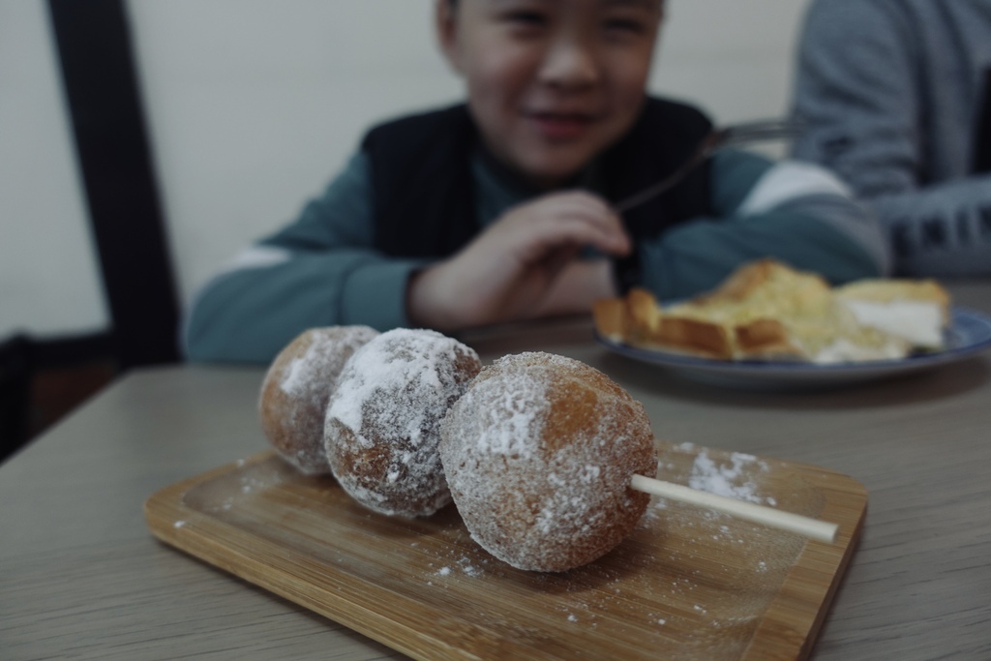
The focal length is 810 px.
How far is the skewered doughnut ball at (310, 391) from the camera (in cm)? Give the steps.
Opposite edges: (356, 325), (303, 474)
Physical size ≈ 4.2 cm
Apparent size = sqrt((356 - 303)^2 + (474 - 325)^2) = 158 px
Distance from the camera = focal length * physical size / apparent size = 810 * 4.2 / 158 = 21.5 cm
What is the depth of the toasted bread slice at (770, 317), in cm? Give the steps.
Opposite edges: (594, 306), (948, 315)
Physical size ≈ 13.5 cm
Apparent size = sqrt((948 - 594)^2 + (315 - 306)^2) = 354 px
Distance from the camera = focal length * physical size / apparent size = 810 * 13.5 / 354 = 30.9 cm
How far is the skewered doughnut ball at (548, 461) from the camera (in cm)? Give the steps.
Opposite edges: (547, 352), (547, 573)
Physical size ≈ 4.6 cm
Apparent size = 573 - 352 = 221 px
Distance from the camera = focal length * physical size / apparent size = 810 * 4.6 / 221 = 16.9 cm
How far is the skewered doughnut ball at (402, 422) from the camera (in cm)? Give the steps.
Opposite edges: (402, 328), (402, 517)
Physical size ≈ 4.5 cm
Apparent size = 517 - 328 = 189 px
Distance from the camera = focal length * physical size / apparent size = 810 * 4.5 / 189 = 19.3 cm
